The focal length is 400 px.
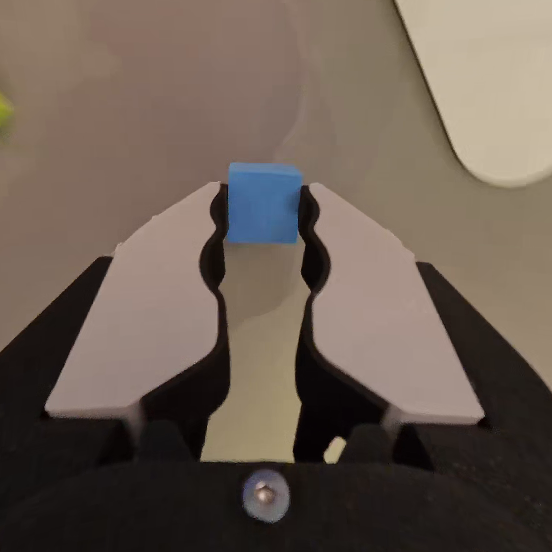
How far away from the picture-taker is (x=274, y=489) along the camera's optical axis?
56 millimetres

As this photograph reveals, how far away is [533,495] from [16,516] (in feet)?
0.22

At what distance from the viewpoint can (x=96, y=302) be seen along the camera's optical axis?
8.1 cm

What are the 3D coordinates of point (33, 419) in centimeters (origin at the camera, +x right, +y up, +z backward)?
(-3.7, -2.1, -6.3)

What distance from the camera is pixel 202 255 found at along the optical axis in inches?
3.68

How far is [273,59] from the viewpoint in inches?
6.36

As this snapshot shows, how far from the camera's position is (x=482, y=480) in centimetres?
6.0

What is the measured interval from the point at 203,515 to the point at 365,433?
2.5 cm

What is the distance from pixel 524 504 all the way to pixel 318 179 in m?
0.14

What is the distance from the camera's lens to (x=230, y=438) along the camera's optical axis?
223 mm

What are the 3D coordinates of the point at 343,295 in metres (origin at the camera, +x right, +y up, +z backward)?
(0.014, -0.003, -0.086)

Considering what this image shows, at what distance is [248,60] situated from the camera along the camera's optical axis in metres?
0.16

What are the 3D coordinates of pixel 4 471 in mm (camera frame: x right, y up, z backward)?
(-38, -26, -58)

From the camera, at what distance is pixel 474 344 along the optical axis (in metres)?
0.08

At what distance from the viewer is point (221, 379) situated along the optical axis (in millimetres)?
77
